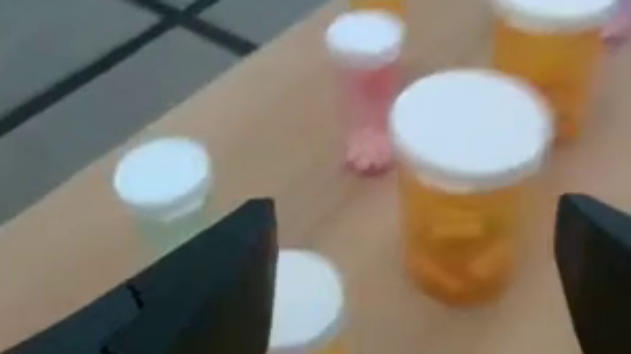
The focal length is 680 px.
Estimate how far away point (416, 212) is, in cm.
20.7
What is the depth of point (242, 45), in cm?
210.6
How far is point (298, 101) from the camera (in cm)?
31.0
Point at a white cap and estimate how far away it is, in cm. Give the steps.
Location: (468, 120)
Endpoints: (390, 129), (552, 129)
Apparent size = 552 − 390 = 162 px
True size ≈ 4.6 cm
Depth = focal length × true size / apparent size = 680 × 4.6 / 162 = 19.3 cm
